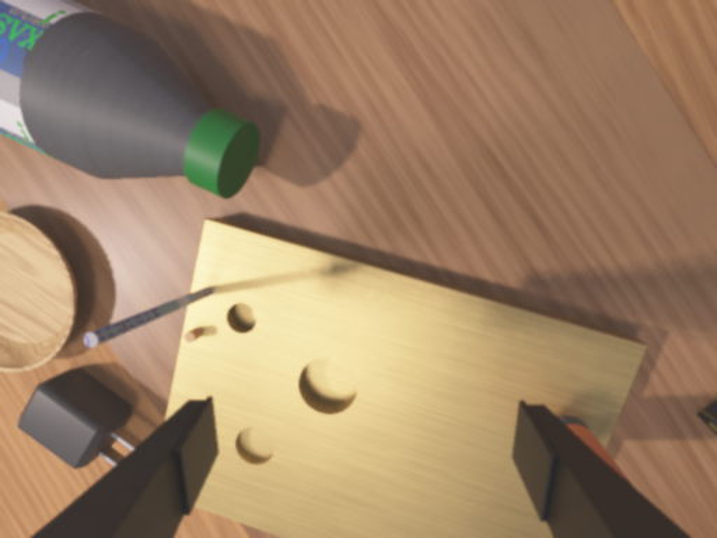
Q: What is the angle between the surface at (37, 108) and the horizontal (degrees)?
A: 20 deg.
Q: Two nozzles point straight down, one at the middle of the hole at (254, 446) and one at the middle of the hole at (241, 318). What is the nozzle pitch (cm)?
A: 5.9 cm.
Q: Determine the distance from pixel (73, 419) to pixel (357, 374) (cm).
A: 12.9 cm.
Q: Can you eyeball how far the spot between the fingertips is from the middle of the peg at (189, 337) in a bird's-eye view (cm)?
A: 8.2 cm.
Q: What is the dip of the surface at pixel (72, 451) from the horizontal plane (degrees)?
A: 0 deg.
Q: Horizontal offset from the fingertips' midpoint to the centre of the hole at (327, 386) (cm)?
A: 3.4 cm.
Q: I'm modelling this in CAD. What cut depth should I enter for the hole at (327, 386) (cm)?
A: 1.1 cm.
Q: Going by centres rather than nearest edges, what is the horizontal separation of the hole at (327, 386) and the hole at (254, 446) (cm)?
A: 4.5 cm.
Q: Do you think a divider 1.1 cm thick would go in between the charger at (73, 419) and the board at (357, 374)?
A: No.
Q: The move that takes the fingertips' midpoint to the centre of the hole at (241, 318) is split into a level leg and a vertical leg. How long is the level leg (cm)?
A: 6.2 cm.
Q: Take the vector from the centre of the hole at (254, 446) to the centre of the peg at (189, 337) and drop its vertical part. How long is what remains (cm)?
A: 5.7 cm.
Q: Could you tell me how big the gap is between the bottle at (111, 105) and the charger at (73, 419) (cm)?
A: 9.9 cm.
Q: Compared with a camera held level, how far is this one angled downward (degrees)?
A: 79 deg.
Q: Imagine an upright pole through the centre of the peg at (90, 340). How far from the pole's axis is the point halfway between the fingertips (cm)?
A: 7.8 cm.
